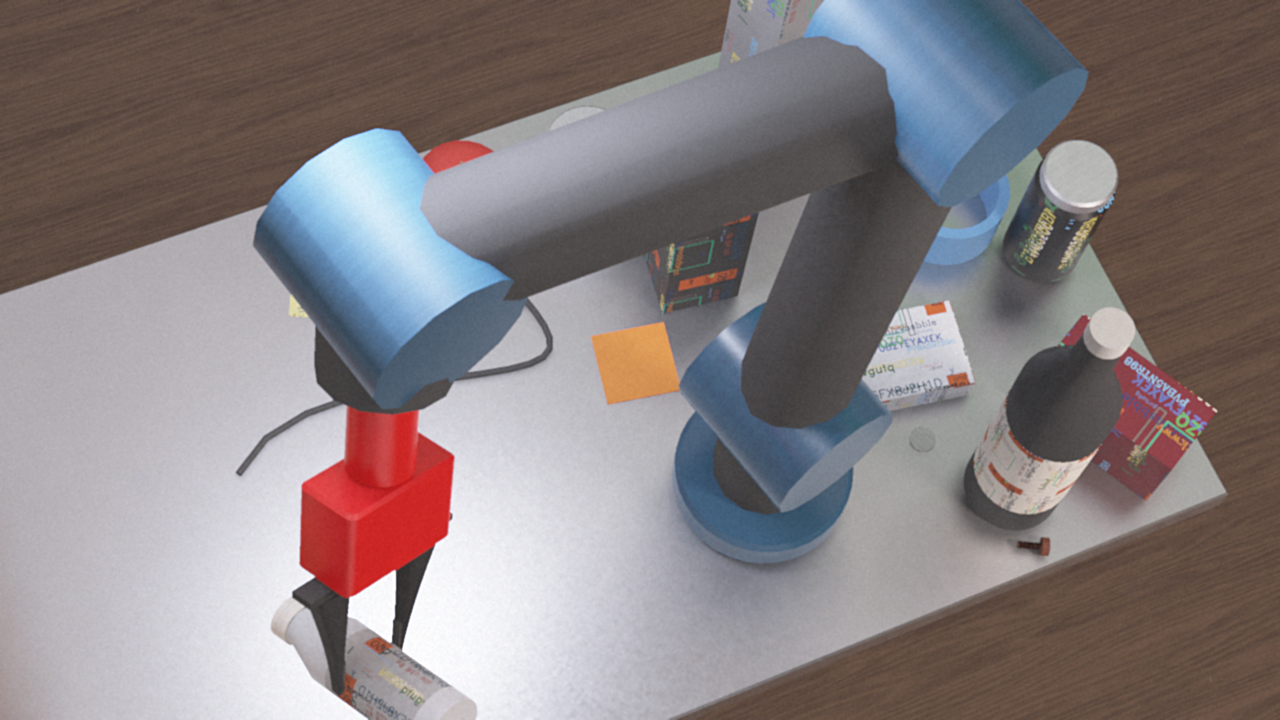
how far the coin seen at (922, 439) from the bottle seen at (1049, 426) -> Best guess: 0.21 m.
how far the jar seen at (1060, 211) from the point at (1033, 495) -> Best guess: 0.22 m.
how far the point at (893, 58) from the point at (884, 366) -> Best guess: 0.61 m.
